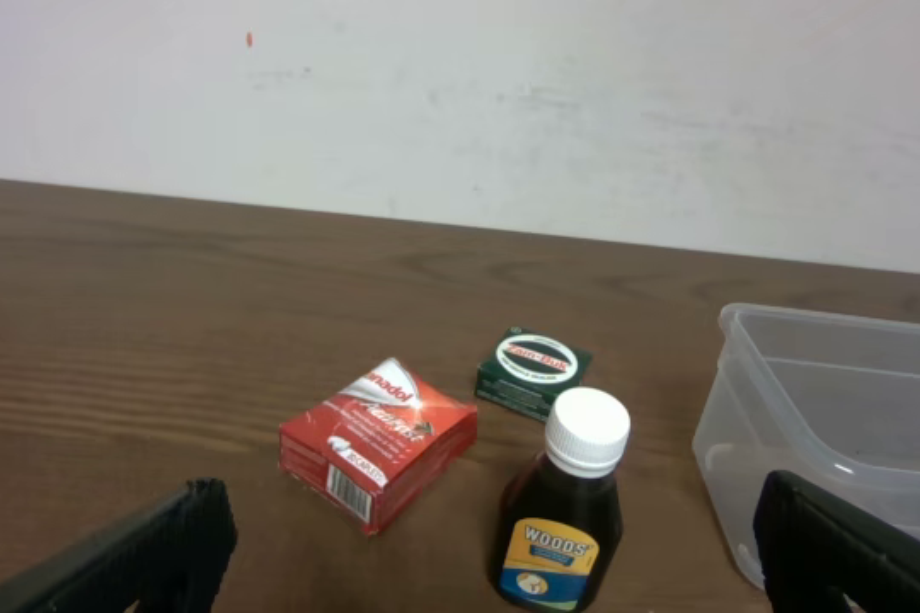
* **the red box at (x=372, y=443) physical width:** 3.2 inches
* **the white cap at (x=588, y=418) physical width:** 1.1 inches
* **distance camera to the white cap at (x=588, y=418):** 8.1 inches
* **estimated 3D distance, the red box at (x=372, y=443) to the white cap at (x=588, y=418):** 4.9 inches
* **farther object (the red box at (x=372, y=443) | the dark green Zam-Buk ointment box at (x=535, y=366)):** The dark green Zam-Buk ointment box
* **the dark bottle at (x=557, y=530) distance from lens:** 8.7 inches
